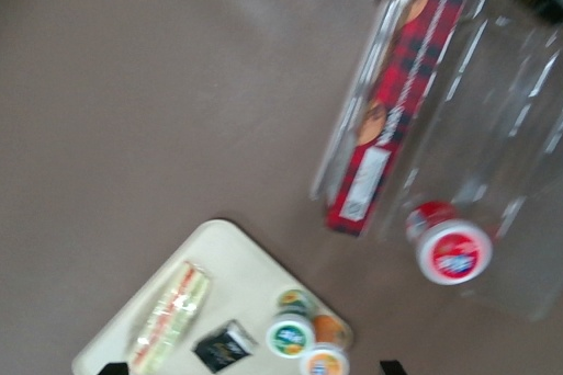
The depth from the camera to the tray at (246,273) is 58.0 cm.
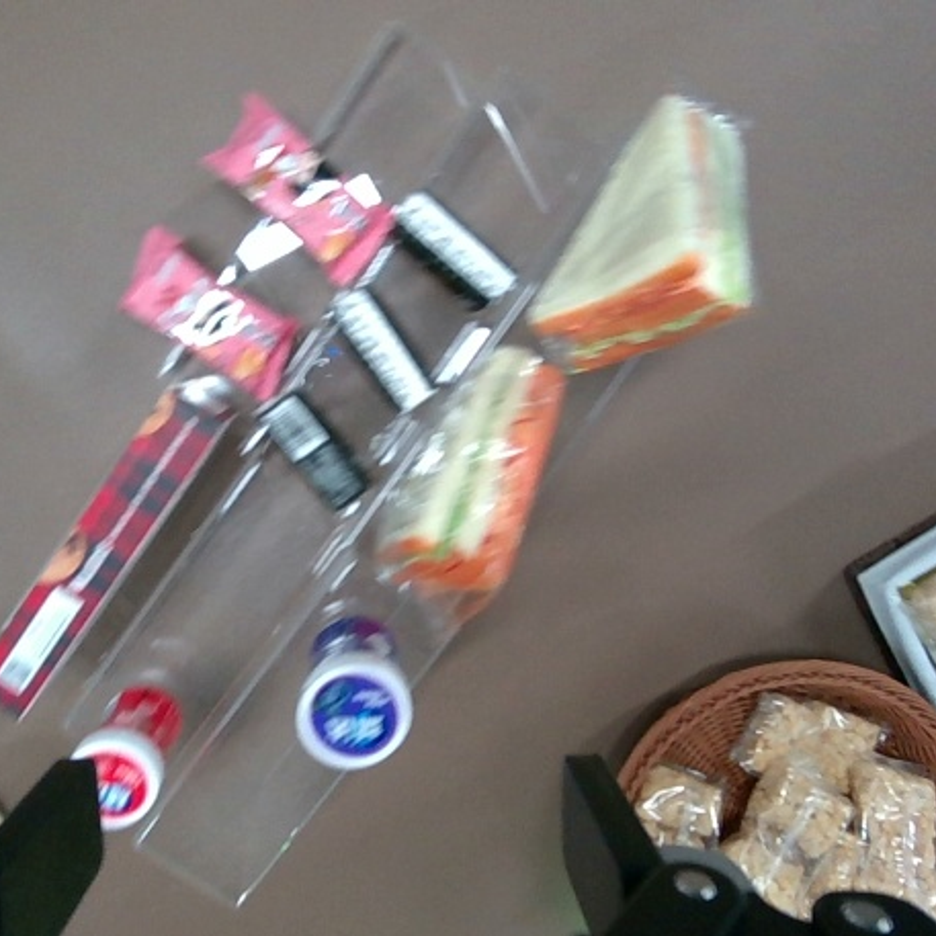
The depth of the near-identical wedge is 36.1 cm.
